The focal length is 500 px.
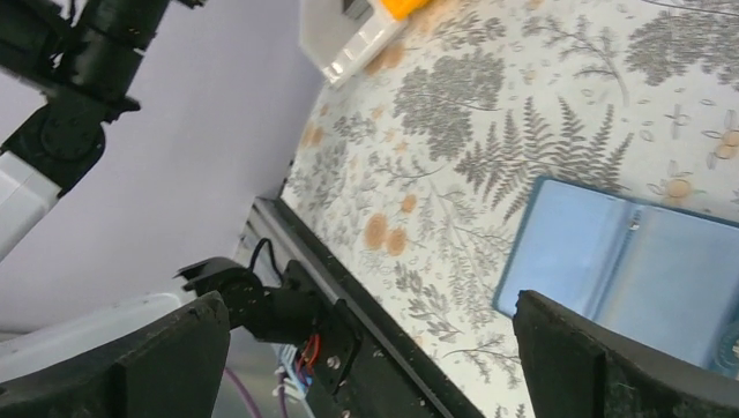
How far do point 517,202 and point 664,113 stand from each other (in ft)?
0.374

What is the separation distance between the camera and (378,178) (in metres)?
0.542

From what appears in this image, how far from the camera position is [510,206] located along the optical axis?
383 mm

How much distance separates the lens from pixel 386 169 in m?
0.535

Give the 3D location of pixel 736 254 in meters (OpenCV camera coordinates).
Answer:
(0.183, 0.023, 0.243)

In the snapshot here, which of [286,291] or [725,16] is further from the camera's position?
[286,291]

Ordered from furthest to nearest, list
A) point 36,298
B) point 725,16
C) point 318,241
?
point 36,298 → point 318,241 → point 725,16

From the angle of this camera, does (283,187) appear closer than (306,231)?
No

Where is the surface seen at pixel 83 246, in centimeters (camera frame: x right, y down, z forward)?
(-41.7, 5.5, 72.6)

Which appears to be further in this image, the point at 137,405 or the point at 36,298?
the point at 36,298

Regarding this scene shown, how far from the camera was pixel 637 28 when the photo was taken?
0.331m

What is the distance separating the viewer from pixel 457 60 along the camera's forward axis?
1.564ft

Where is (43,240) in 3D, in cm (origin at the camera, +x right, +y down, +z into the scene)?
(-45.7, 4.5, 69.7)

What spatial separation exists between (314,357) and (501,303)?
267 mm

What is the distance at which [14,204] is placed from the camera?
39.2 centimetres

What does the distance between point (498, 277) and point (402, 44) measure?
0.308 meters

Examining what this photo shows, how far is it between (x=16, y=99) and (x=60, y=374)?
0.683 metres

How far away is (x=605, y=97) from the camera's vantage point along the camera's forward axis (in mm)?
338

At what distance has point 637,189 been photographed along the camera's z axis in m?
0.304

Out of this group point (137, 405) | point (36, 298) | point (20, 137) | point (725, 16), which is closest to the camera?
point (137, 405)

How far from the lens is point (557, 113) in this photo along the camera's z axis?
369mm

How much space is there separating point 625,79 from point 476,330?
20.5 centimetres

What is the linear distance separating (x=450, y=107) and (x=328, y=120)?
9.57 inches
